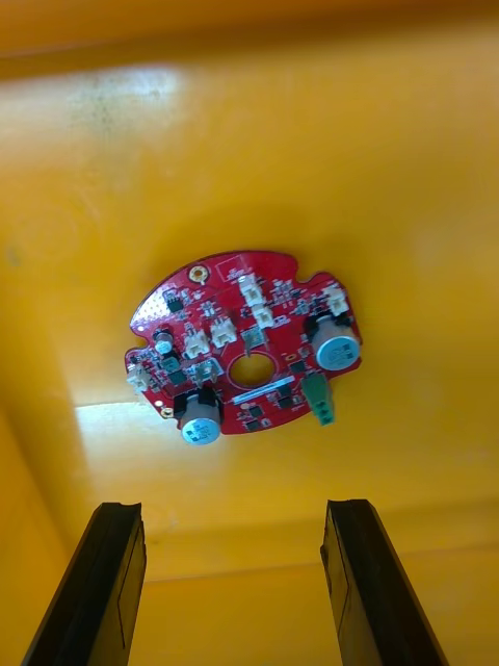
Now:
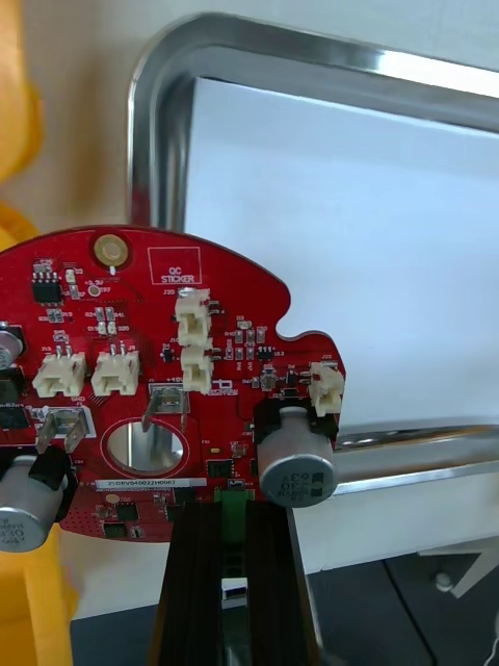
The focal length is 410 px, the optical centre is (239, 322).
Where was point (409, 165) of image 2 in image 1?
out of view
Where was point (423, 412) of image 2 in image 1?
out of view
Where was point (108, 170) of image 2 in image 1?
out of view
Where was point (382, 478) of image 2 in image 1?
out of view
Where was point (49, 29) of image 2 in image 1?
out of view
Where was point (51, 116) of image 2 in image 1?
out of view
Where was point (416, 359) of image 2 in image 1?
out of view
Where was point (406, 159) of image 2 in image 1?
out of view
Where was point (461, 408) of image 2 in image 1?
out of view
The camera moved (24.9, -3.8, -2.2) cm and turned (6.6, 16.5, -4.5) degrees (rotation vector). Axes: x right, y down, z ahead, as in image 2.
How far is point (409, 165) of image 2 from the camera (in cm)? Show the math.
Same point in image 1: out of view, so can't triangulate
Depth by eye ≈ 23.6 cm
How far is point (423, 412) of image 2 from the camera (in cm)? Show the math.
Same point in image 1: out of view, so can't triangulate
Depth by eye ≈ 31.1 cm
